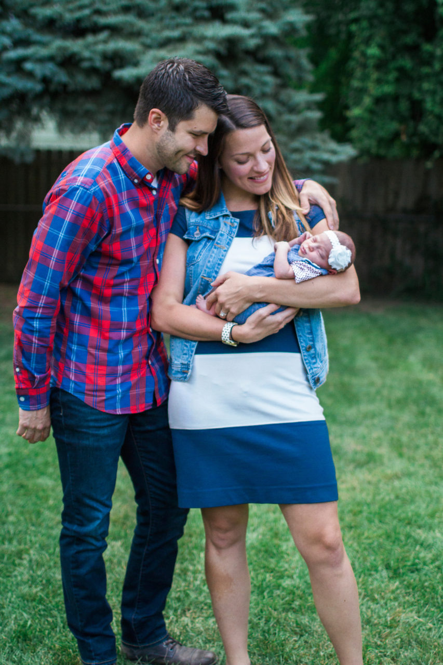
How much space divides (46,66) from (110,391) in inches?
223

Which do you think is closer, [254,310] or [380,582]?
[254,310]

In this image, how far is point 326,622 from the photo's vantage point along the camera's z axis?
2047 millimetres

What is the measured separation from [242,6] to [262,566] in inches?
232

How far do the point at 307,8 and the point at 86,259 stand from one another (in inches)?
392

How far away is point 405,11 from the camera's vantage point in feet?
29.2

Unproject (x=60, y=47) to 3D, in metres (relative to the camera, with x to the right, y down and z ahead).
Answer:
(-1.71, -3.03, 6.67)

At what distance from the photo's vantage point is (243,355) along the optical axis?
6.91ft

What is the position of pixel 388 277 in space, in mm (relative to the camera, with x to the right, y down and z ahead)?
(2950, -970, 11117)

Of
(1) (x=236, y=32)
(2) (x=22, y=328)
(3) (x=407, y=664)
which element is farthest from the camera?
(1) (x=236, y=32)

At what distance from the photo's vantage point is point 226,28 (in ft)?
21.7

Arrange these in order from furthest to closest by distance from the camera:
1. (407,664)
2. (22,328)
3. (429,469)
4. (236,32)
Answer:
1. (236,32)
2. (429,469)
3. (407,664)
4. (22,328)

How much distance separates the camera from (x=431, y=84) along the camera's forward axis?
8906 mm

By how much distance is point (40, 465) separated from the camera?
14.1ft

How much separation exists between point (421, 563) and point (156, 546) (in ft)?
4.65

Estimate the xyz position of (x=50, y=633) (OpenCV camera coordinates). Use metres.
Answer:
(-0.70, 1.23, 2.57)

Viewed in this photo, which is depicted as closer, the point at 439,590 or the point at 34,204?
the point at 439,590

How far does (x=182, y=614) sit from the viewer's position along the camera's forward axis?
2773mm

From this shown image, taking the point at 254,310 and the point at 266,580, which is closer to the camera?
the point at 254,310

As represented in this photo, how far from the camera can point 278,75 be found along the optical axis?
7676mm

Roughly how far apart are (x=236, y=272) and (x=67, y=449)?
2.72 feet

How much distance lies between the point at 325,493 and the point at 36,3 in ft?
21.8

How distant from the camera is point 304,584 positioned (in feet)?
9.68
